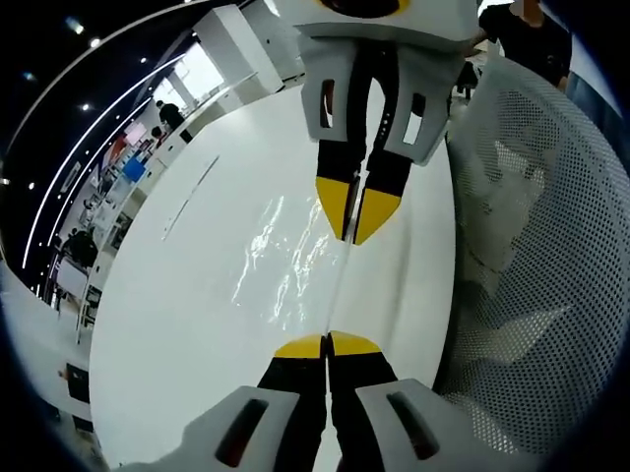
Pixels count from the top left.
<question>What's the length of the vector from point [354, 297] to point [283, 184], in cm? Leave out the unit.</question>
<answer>22.6</answer>
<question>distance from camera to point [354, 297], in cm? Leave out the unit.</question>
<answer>20.0</answer>
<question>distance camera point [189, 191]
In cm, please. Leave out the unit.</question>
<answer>51.8</answer>
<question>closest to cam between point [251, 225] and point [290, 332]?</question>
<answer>point [290, 332]</answer>
